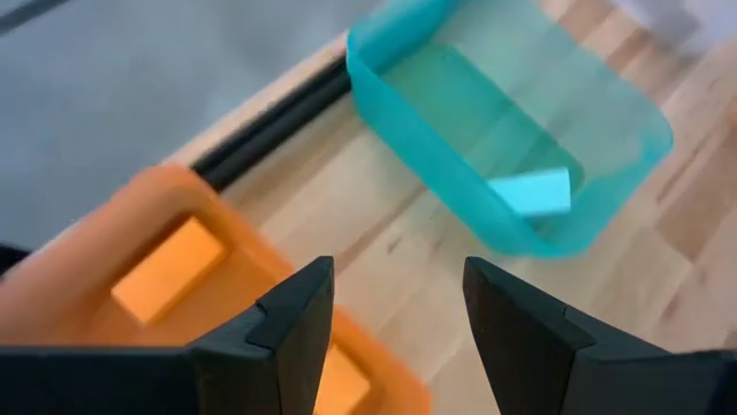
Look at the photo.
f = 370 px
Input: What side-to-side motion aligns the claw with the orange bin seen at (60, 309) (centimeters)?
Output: left by 18.3 cm
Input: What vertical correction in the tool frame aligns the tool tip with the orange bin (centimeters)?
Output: down by 6.6 cm
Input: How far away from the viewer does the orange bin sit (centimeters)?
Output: 20.5 cm
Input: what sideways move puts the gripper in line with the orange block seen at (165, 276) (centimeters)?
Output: left by 13.0 cm
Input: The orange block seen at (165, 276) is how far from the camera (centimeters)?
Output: 21.7 cm
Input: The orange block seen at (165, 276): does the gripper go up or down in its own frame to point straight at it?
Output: down
